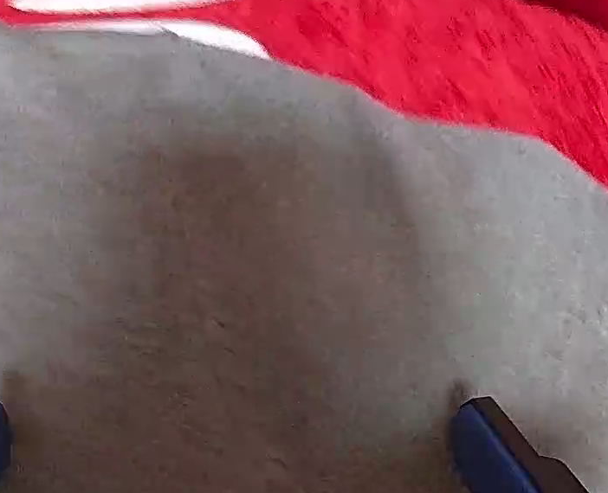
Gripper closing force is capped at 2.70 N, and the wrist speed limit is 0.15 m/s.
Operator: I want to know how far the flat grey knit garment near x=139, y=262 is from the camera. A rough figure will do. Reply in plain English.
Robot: Around 13 centimeters.
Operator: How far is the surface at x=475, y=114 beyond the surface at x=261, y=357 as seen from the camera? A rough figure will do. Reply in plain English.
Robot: 7 centimeters.
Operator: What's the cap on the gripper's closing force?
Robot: 2.70 N
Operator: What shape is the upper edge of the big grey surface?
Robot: Gently wavy, sloping down rightward
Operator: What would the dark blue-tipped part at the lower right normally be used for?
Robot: It looks like a gripper finger, which is used for grasping and holding things.
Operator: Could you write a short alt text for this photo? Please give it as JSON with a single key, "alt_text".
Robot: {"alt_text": "Close view of a grey fabric-like surface in shadow, with a bright red and white area behind it and dark blue gripper tips at the lower edges."}
